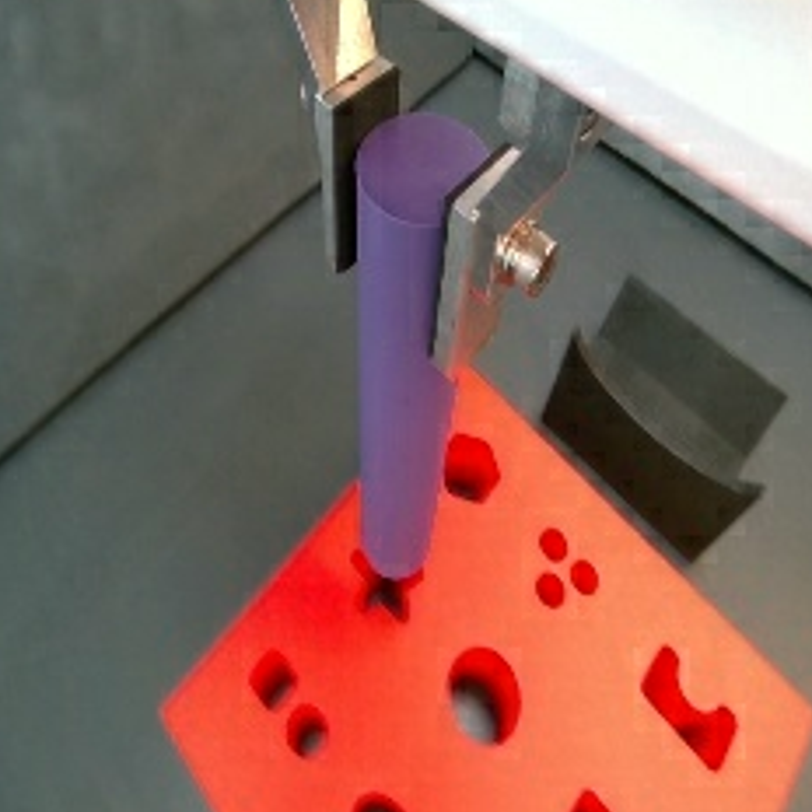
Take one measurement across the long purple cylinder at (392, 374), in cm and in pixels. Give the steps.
True span ≈ 15.2 cm
Edge pixels: (369, 559), (427, 112)
Span in the image = √((427 − 369)² + (559 − 112)²) = 451 px
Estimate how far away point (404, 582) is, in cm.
29.5
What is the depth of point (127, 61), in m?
0.389
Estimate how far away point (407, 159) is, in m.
0.131
